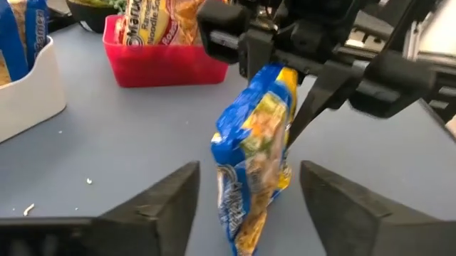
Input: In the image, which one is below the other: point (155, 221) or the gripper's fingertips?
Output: Point (155, 221).
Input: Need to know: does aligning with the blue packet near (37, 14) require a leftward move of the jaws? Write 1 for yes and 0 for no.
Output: 1
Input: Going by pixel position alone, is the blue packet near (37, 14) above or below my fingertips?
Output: Above.
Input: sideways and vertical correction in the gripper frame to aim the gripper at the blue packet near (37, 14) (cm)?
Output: 19.8 cm to the left, 8.5 cm up.
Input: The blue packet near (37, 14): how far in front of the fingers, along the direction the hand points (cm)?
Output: Roughly 15.0 cm.
